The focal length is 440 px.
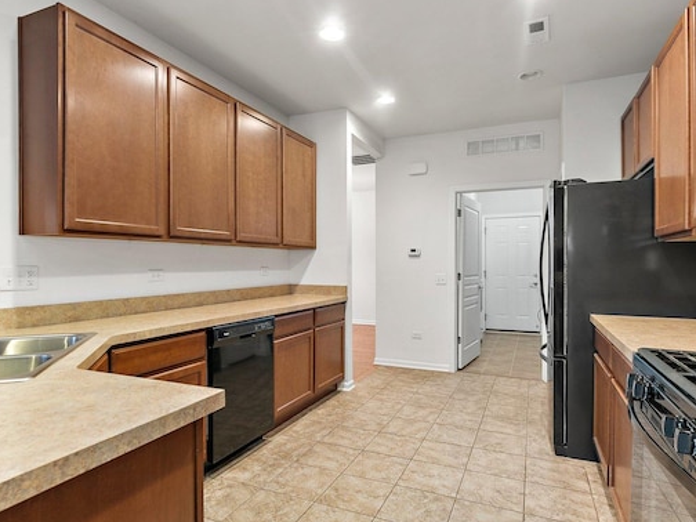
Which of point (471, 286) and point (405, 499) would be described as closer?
point (405, 499)

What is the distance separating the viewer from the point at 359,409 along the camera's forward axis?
143 inches

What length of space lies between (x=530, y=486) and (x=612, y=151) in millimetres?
2589

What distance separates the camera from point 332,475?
251 centimetres

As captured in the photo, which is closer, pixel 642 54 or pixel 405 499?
pixel 405 499

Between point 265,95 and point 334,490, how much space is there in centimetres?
318

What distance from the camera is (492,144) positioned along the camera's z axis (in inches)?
187

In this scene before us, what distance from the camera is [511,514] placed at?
2139mm

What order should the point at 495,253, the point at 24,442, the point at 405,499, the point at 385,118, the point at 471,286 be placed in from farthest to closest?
the point at 495,253 → the point at 471,286 → the point at 385,118 → the point at 405,499 → the point at 24,442

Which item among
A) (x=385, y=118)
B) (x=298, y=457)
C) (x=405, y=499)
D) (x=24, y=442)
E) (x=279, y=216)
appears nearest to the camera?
(x=24, y=442)

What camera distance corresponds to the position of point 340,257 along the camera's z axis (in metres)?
4.19

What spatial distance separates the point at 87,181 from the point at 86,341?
81 centimetres

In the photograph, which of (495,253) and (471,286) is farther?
(495,253)

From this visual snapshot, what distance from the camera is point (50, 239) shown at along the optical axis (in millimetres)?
2285

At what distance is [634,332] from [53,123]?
9.33 feet

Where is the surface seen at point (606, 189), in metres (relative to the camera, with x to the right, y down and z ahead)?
(1.53, -0.42, 2.58)

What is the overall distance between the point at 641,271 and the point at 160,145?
2858mm

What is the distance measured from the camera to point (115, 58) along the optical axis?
2.25m

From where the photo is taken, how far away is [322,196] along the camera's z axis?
4.27 meters

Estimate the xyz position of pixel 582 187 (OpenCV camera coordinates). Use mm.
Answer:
(1417, -448, 2653)

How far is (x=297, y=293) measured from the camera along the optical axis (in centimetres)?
436

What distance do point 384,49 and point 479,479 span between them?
9.14ft

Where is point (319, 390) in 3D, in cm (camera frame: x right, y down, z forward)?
(-24, 108, 368)
